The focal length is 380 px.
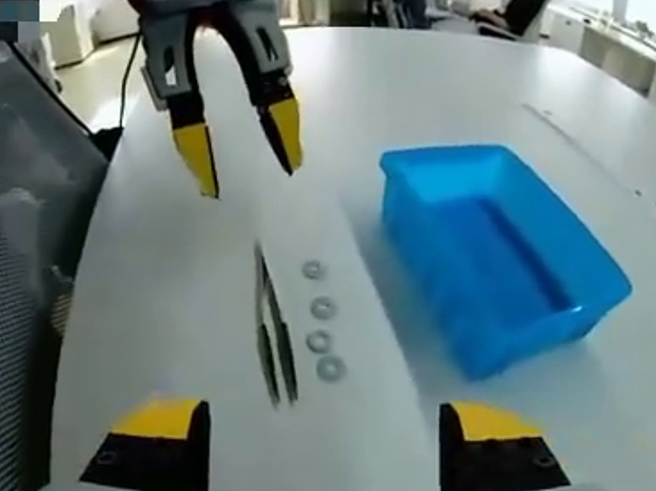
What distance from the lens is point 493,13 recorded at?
1870 millimetres

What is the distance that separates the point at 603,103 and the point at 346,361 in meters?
0.756

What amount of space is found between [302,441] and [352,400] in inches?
1.39

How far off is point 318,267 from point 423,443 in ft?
0.442

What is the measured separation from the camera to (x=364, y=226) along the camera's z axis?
29.0cm

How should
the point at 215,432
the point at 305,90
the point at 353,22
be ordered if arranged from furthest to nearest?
the point at 353,22 → the point at 305,90 → the point at 215,432

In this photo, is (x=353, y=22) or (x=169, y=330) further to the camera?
(x=353, y=22)

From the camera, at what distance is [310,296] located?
0.241 m

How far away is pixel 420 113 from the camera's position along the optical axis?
1.459 feet

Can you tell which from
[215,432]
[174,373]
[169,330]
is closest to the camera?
[215,432]

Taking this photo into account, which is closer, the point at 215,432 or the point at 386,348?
the point at 215,432

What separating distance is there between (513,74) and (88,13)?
452.6 cm

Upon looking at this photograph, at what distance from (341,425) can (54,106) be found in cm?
36.2

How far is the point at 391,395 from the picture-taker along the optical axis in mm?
193

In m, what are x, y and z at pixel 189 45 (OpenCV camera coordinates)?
(-0.090, -0.128, 0.208)

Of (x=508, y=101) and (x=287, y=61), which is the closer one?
(x=287, y=61)

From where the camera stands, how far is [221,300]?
0.235 m

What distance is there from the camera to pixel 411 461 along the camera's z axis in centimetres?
16.6

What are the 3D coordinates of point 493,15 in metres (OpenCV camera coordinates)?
(1.010, -1.395, 1.838)

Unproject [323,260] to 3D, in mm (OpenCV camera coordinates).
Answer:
(-3, 11, 263)

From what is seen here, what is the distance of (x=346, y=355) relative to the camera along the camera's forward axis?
211mm

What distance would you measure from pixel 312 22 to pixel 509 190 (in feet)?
9.510

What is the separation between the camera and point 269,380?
7.77 inches
